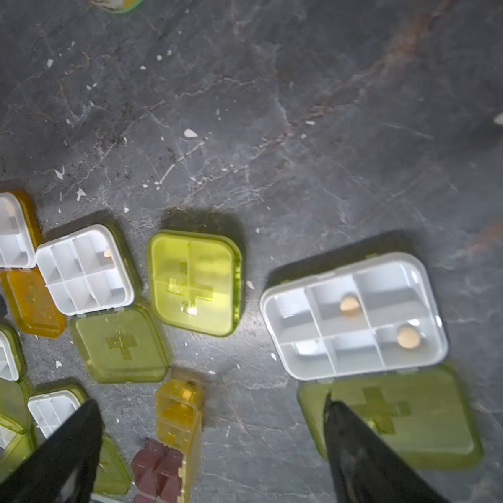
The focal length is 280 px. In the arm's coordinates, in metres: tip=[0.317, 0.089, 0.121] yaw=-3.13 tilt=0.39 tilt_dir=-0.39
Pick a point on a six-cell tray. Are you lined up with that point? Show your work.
Six-cell tray: pixel (355, 315)
Going straight down, the gripper lands at: (275, 286)
Gap right in the picture ≈ 0.049 m
Gap up in the picture ≈ -0.008 m
Picture right, in the arm's axes = (cos(yaw), sin(yaw)) = (cos(-3.13), sin(-3.13)) = (-1.000, -0.012)
Picture up, in the arm's axes = (-sin(yaw), cos(yaw)) = (0.012, -1.000)
Move = gap right × picture right + gap up × picture up = 0.049 × (-1.000, -0.012) + (-0.008) × (0.012, -1.000) = (-0.049, 0.007) m
Target = tip + move = (0.317, 0.089) + (-0.049, 0.007) = (0.268, 0.096) m
Distance to move = √((-0.049)² + 0.007²) = 0.049 m
Lined up (within 0.02 m)? 0.049 ≥ 0.02, so no
